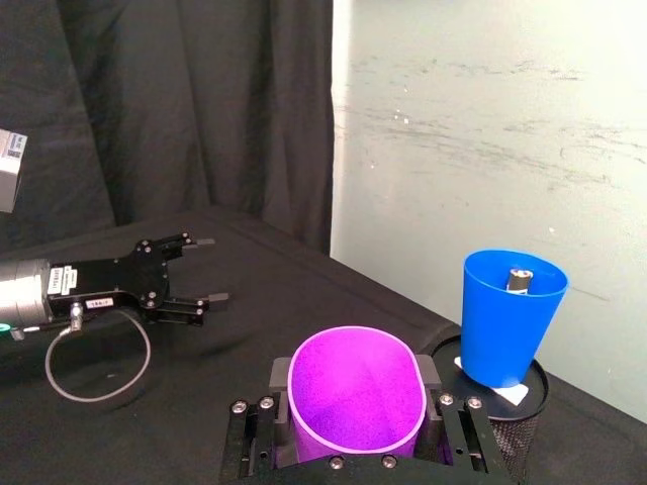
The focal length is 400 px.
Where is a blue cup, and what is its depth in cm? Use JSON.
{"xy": [513, 314], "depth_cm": 23.8}
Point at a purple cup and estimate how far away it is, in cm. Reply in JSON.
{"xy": [355, 395], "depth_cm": 16.8}
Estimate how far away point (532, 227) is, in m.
0.683
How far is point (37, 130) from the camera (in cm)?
64.2
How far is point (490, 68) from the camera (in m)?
0.659
